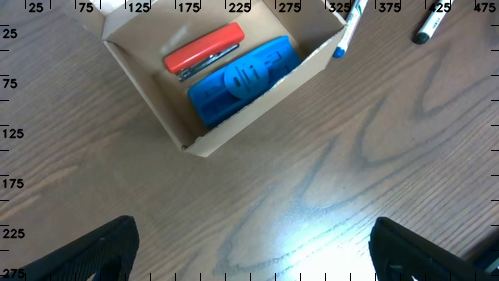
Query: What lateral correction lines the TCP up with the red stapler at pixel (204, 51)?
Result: left: 56 mm
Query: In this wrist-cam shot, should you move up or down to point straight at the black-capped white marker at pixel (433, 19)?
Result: up
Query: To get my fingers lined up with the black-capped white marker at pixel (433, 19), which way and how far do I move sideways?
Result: right: 227 mm
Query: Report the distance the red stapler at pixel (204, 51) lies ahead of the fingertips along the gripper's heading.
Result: 248 mm
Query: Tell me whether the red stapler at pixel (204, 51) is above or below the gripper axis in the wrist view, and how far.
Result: up: 36 mm
